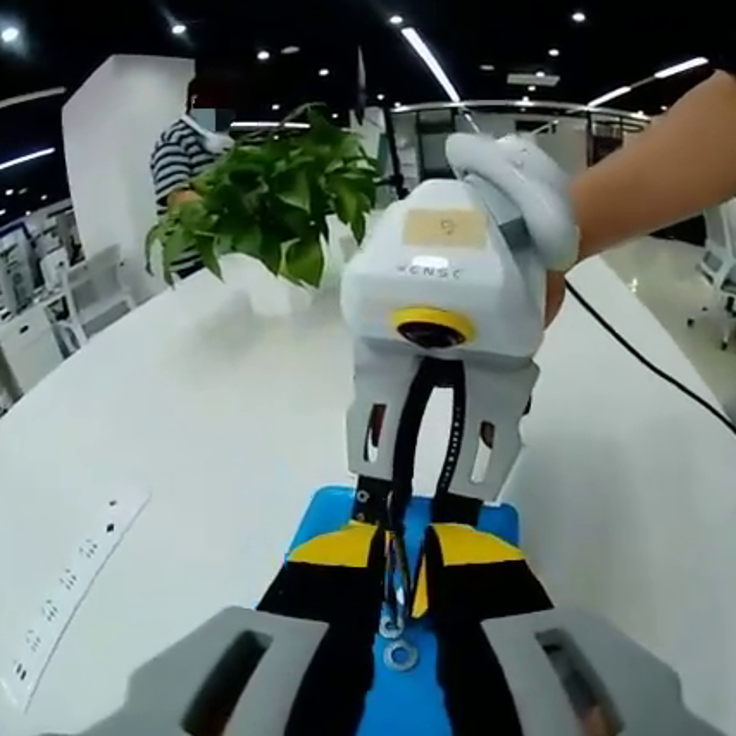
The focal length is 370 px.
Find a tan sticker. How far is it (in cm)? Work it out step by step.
Pixel: (431, 226)
Opposite edges: (405, 225), (485, 229)
Span in pixels = √((485 − 405)² + (229 − 225)²) = 80 px
Real span ≈ 2.4 cm
Depth = focal length × real span ÷ span in pixels = 370 × 2.4 ÷ 80 = 11.1 cm
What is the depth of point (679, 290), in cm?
243.5
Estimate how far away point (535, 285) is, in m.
0.121
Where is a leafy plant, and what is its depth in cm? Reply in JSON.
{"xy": [269, 195], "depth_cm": 43.6}
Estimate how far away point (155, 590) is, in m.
0.187
